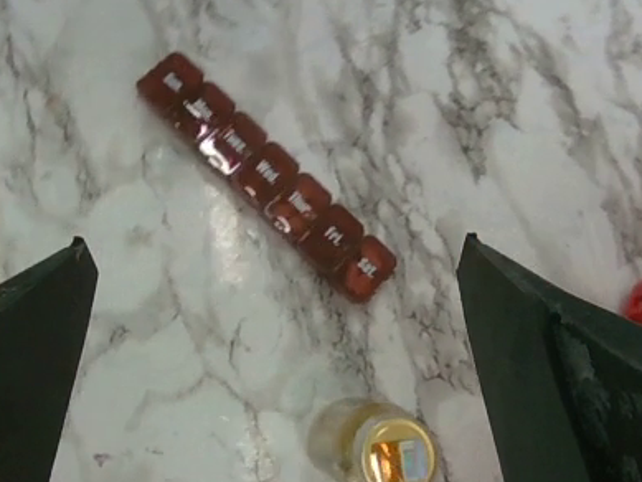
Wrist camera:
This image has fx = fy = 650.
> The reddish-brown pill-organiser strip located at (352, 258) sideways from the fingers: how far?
Approximately 4.0 cm right.
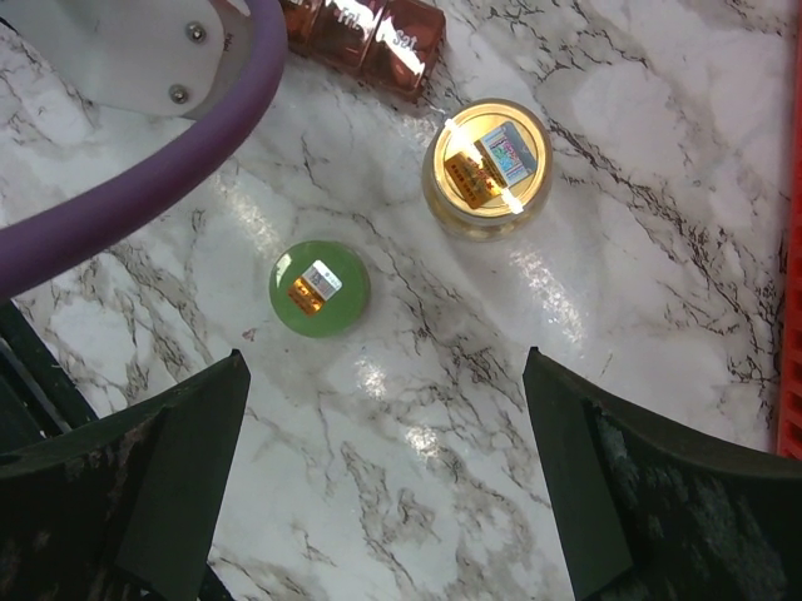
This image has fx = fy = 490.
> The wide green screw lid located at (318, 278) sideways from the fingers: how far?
Approximately 3.6 cm left.
